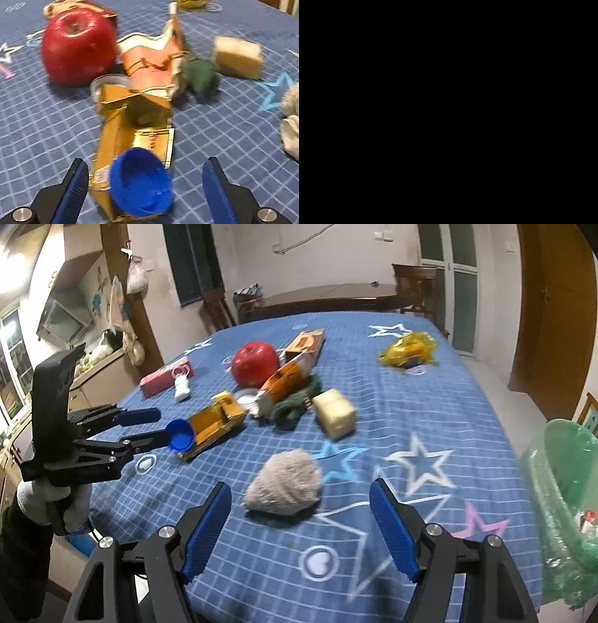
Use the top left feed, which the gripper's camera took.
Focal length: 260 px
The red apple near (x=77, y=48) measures 0.07 metres across.
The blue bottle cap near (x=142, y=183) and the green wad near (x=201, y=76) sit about 0.12 metres from each other.
